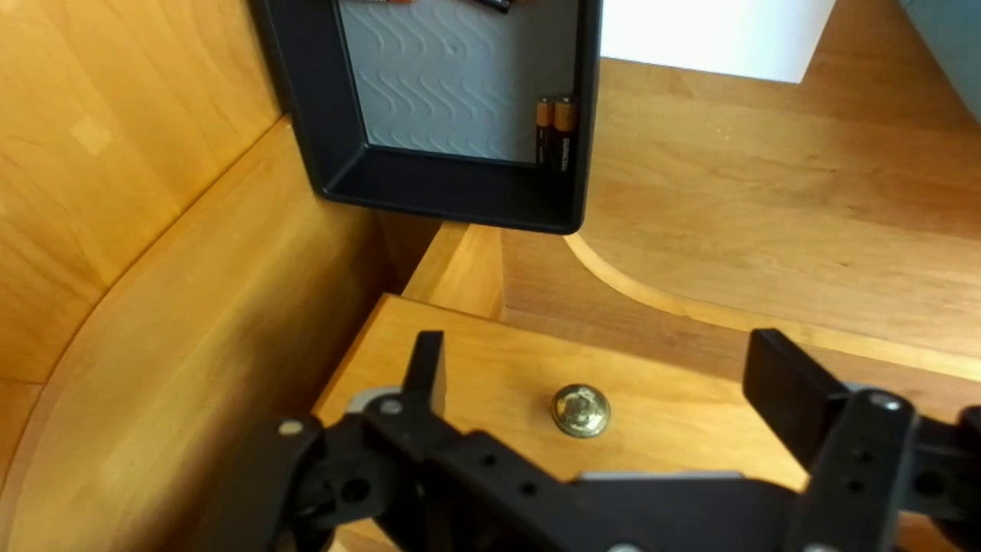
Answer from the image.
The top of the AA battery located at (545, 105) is 3cm above the table.
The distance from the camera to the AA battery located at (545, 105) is 31cm.
